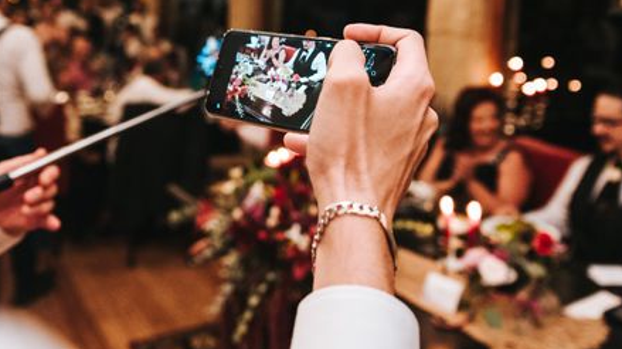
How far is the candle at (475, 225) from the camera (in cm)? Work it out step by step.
Edges: (473, 200), (479, 244)
Real size ≈ 14.3 cm
Size in the image = √((479 − 473)² + (244 − 200)²) = 44 px
Focal length ≈ 600 px
Distance = focal length × real size ÷ size in the image = 600 × 14.3 ÷ 44 = 195.0 cm
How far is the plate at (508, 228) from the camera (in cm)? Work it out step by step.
Edges: (480, 228), (556, 229)
Real size ≈ 29.4 cm
Size in the image = √((556 − 480)² + (229 − 228)²) = 76 px
Distance = focal length × real size ÷ size in the image = 600 × 29.4 ÷ 76 = 232.1 cm
